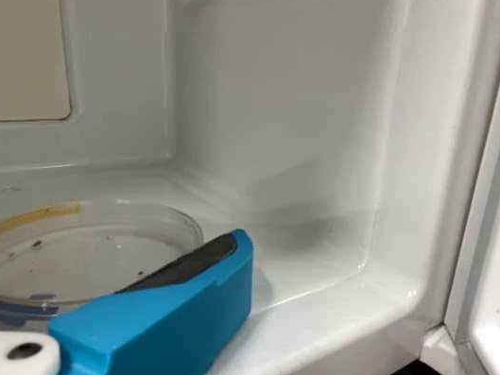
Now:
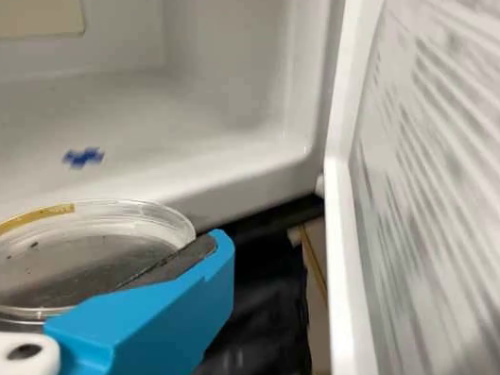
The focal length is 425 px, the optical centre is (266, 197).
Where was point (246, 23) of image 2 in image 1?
[294, 68]
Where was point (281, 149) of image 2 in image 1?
[363, 288]
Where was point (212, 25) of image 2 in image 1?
[233, 71]
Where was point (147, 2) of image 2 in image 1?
[137, 38]
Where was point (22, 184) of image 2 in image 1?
out of view
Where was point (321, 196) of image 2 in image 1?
[435, 370]
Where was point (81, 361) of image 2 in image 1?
on the gripper
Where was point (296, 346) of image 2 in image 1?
out of view
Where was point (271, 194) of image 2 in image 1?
out of view
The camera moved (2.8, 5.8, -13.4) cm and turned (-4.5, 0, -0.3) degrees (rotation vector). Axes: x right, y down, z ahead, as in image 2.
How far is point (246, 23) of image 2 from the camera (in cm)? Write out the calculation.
Same point in image 1: (294, 68)
Lens distortion: small
Corrected for the turn = (294, 68) rotated by (4.5, 0, 0.3) degrees = (296, 31)
Disparity in x = 296 - 246 = 50 px
Pixels from centre = 296 - 266 = 30 px
Depth = (focal length * move right - pixels from centre * move ahead) / disparity = (425 * 2.8 - 30 * (-13.4)) / 50 = (1190 - (-402)) / 50 = 1592 / 50 = 31.8 cm
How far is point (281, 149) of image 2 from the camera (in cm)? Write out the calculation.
Same point in image 1: (363, 288)
Lens distortion: small
Corrected for the turn = (363, 288) rotated by (4.5, 0, 0.3) degrees = (361, 254)
Disparity in y = 254 - 149 = 105 px
Pixels from centre = 254 - 197 = 57 px
Depth = (focal length * move down - pixels from centre * move ahead) / disparity = (425 * 5.8 - 57 * (-13.4)) / 105 = (2465 - (-763.8)) / 105 = 3228.8 / 105 = 30.8 cm
